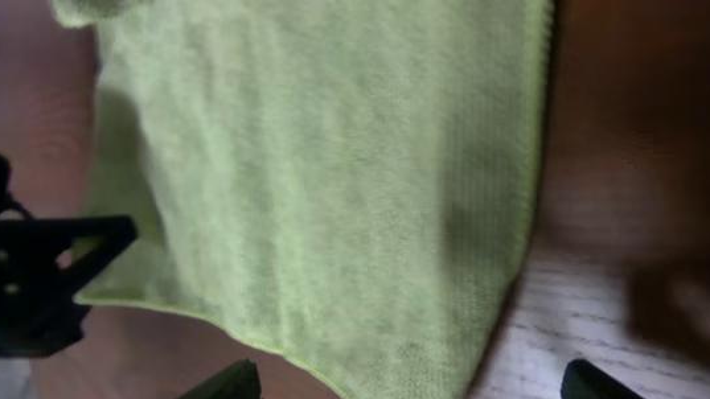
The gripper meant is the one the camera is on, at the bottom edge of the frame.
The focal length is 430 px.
**Question:** Shift the hand to face the cloth at (317, 124): how much over and up or down, in mm? Tell me briefly.
**Answer:** Just 33 mm to the left and 42 mm up.

**Question:** Would the cloth at (317, 124) remain out ahead of the end effector after it moves 50 mm forward?
**Answer:** Yes.

